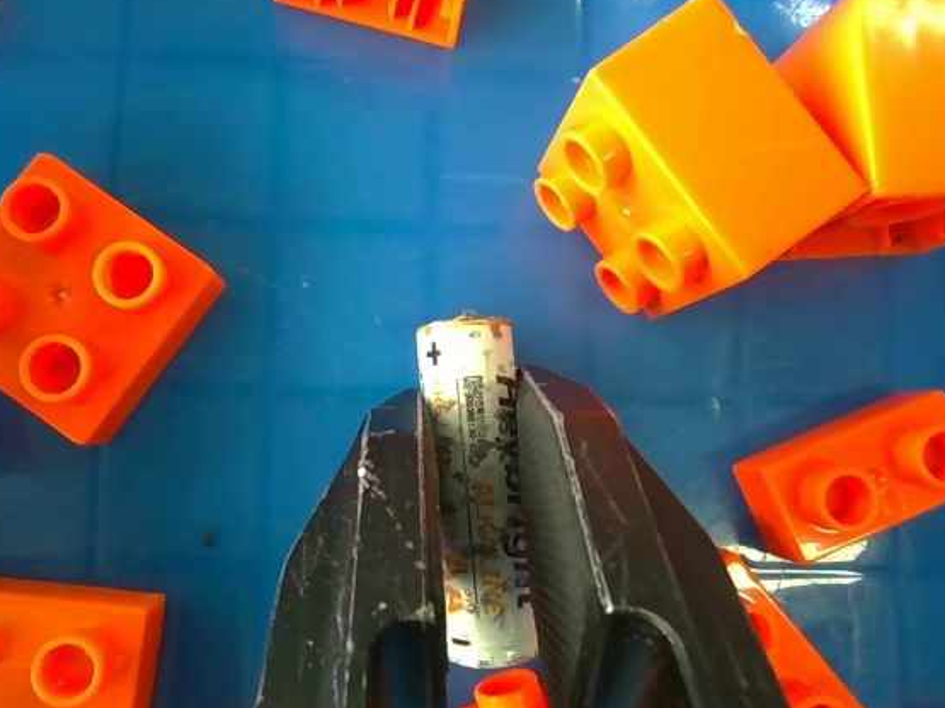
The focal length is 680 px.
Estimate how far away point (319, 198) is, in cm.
10.9
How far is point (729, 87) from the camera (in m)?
0.083
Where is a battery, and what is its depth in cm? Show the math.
Position in the image: (475, 489)
Opposite edges: (463, 315), (492, 668)
Apparent size = √((492 − 463)² + (668 − 315)²) = 354 px
Real size ≈ 5.1 cm
Distance from the camera = focal length × real size ÷ apparent size = 680 × 5.1 ÷ 354 = 9.8 cm
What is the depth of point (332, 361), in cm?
10.5
